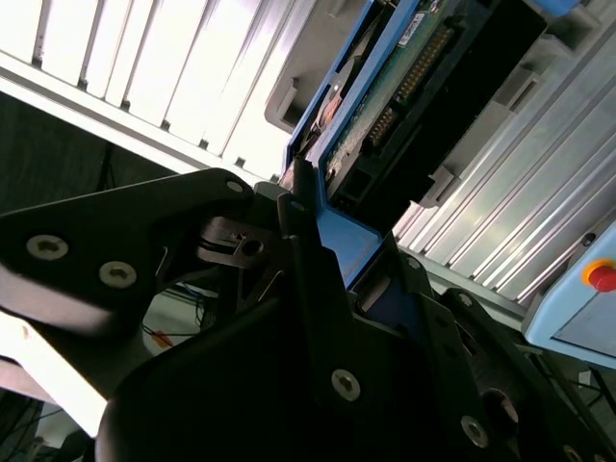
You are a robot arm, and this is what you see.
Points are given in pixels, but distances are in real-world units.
From the spot at column 75, row 397 to the spot at column 503, row 271 it is 49.7 cm.
The camera is separated from the spot at column 503, row 271 by 47.1 cm.
From the viewpoint of this photo, the spot at column 515, row 201 is 42.1 cm away.
The distance from the camera to the spot at column 75, row 397 comes out to 6.5 cm.
The spot at column 256, row 171 lies at roughly 39.6 cm from the camera.
The 3D distance between the spot at column 515, row 201 and the spot at column 282, row 225 comes to 39.7 cm.
